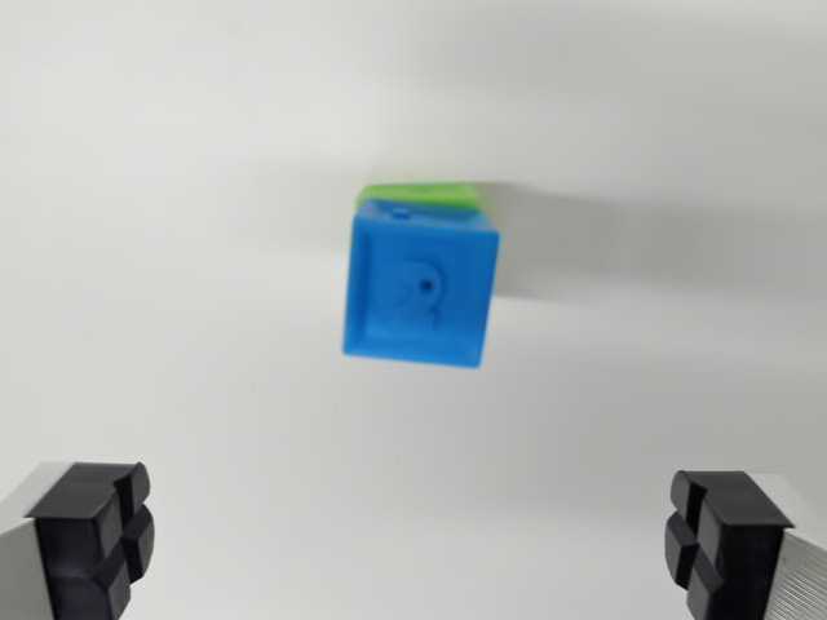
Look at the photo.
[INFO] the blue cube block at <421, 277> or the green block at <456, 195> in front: blue cube block
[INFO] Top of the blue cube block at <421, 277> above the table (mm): 105
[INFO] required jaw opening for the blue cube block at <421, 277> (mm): 52
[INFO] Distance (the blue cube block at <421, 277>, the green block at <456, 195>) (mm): 67
